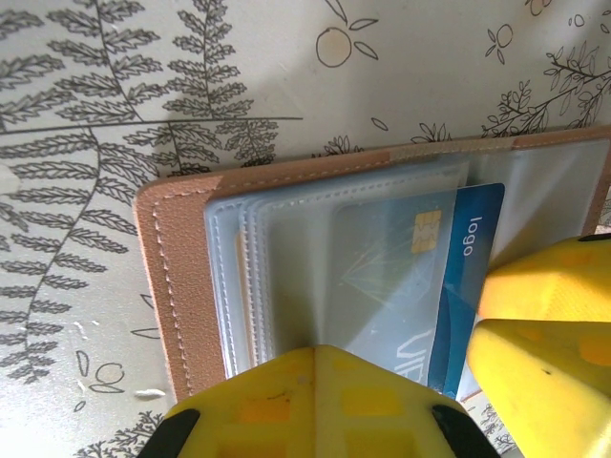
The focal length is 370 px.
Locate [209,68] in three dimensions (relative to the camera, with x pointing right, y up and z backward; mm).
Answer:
(-19, 30, -70)

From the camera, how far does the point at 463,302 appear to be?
0.372 feet

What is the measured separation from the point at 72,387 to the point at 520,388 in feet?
0.330

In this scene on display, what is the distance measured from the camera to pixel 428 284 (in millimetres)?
104

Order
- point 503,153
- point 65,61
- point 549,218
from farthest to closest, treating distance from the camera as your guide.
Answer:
point 549,218
point 503,153
point 65,61

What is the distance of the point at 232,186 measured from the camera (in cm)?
7.5

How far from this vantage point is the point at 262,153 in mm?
81

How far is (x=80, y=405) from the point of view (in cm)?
8.3

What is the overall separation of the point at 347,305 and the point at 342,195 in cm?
2.9

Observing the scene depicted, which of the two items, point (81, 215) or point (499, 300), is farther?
point (499, 300)

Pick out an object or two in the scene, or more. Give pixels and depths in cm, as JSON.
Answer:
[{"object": "wallet", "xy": [182, 257], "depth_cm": 7.7}]

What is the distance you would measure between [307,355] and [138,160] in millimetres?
55

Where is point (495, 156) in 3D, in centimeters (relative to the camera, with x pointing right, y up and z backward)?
(5.2, 2.0, -10.3)

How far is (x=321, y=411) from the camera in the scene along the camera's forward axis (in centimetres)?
6.2

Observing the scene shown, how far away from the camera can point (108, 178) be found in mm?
69

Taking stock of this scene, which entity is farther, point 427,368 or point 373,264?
point 427,368

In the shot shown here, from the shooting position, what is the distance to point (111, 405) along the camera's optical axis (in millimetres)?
87

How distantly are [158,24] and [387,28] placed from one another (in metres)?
0.048
